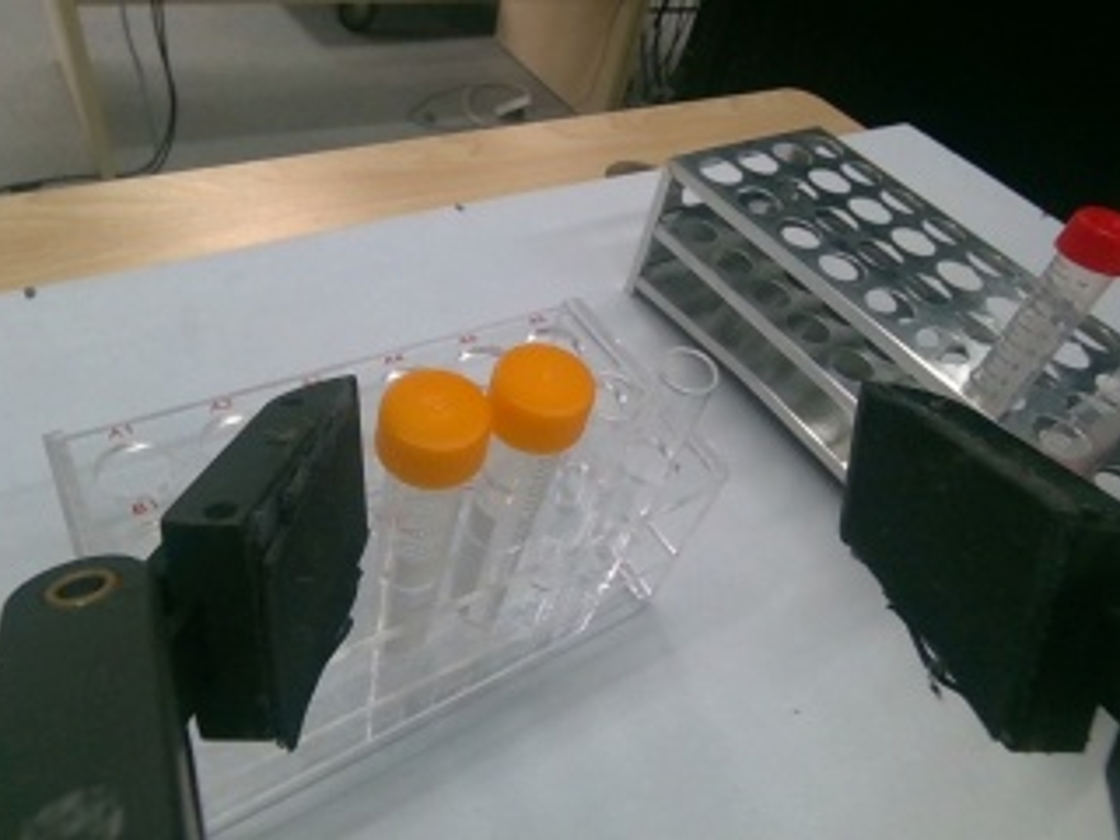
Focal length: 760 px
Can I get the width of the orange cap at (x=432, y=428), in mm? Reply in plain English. Around 19 millimeters across.
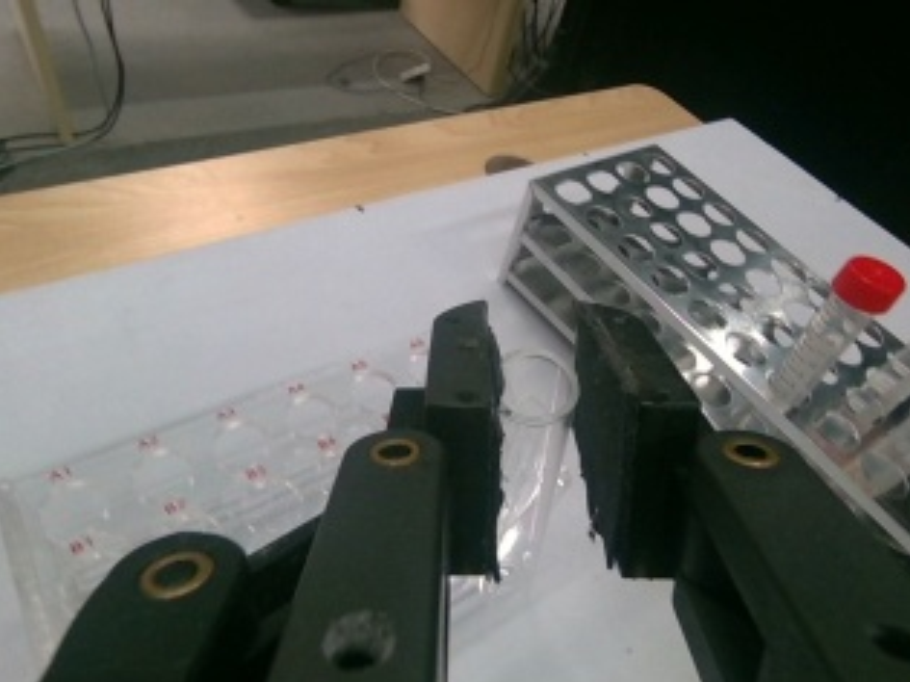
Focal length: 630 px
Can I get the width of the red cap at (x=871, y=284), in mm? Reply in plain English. Around 20 millimeters across.
